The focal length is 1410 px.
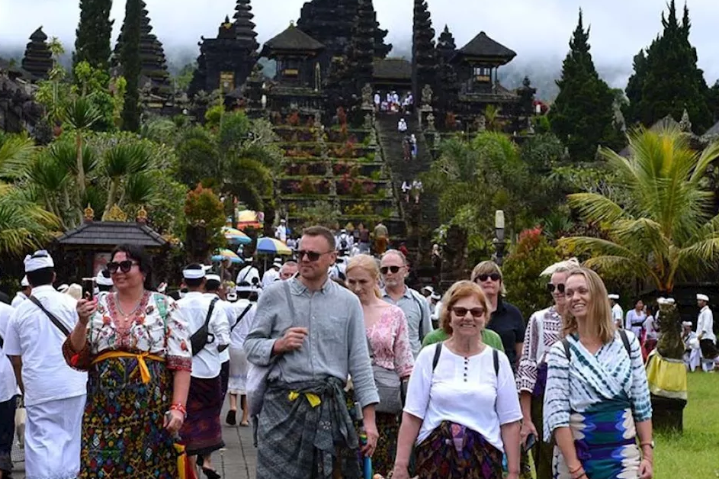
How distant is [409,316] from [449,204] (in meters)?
34.1

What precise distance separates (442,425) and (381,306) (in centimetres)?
177

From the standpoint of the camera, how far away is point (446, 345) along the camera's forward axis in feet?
21.8

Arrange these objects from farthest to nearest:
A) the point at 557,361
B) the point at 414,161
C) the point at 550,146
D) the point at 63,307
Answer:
the point at 414,161 → the point at 550,146 → the point at 63,307 → the point at 557,361

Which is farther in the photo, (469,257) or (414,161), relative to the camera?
(414,161)

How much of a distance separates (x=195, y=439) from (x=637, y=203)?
21710mm

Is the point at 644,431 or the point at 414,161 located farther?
the point at 414,161

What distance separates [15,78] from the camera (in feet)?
208

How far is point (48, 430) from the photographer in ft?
29.6

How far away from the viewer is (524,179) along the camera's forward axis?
42238 millimetres

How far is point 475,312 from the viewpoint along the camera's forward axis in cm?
658

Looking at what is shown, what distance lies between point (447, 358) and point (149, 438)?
4.93 ft

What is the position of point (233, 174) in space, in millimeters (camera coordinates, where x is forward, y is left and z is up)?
(52111, 4641, 2405)

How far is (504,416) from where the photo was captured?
658cm

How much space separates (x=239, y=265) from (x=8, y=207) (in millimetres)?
15164

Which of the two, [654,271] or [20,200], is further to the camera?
[654,271]

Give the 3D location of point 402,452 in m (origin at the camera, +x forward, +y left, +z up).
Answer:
(6.53, -0.20, -0.99)

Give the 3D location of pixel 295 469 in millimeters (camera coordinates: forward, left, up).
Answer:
(6992, 317, -1138)

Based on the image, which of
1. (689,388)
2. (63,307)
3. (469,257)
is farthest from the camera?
(469,257)

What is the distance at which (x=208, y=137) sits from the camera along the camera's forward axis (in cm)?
5255

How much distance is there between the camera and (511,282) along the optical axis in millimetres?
23179

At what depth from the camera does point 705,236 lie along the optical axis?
2939 cm

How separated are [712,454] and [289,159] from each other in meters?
47.7
